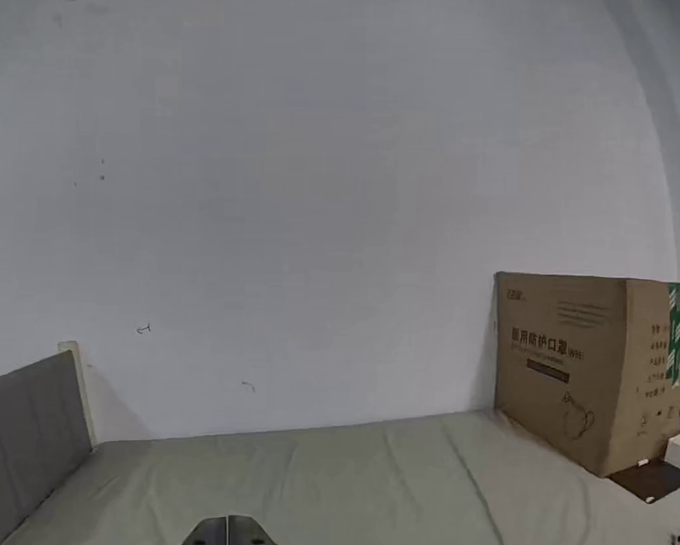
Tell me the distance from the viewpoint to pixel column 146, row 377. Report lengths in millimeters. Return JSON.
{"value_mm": 1079}
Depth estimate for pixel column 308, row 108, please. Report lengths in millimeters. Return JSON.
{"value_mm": 1229}
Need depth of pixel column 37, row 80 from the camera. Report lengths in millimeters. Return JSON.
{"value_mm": 1024}
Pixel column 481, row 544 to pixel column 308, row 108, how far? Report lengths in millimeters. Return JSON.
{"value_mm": 1286}
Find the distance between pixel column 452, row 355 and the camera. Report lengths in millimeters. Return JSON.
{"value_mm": 1315}
